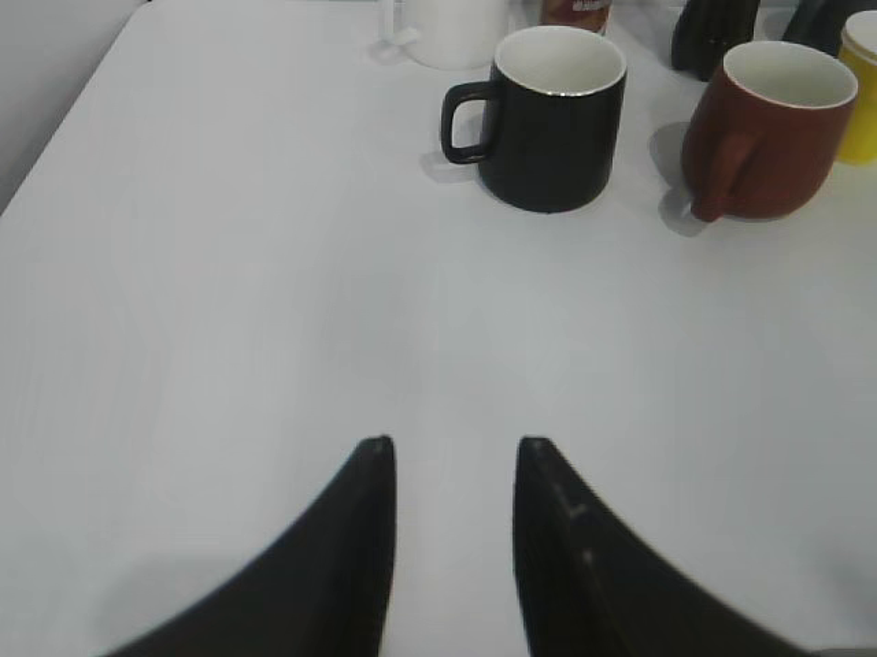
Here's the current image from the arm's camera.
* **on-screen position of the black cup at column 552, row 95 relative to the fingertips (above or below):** above
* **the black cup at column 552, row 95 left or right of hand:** right
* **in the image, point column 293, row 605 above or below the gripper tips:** below
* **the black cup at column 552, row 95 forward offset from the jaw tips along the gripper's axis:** 29.4 cm
